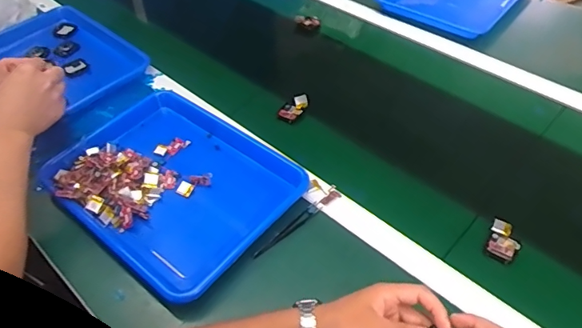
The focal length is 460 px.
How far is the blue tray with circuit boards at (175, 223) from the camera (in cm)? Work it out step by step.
Opposite edges: (110, 120), (243, 253)
Real span ≈ 27.5 cm
Span in the image = √((243 − 110)² + (253 − 120)²) = 188 px
Depth = focal length × real span / span in the image = 460 × 27.5 / 188 = 67.3 cm
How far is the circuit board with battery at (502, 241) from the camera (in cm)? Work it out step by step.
Opposite edges: (511, 224), (494, 258)
Real span ≈ 4.8 cm
Span in the image = √((511 − 494)² + (258 − 224)²) = 38 px
Depth = focal length × real span / span in the image = 460 × 4.8 / 38 = 58.1 cm
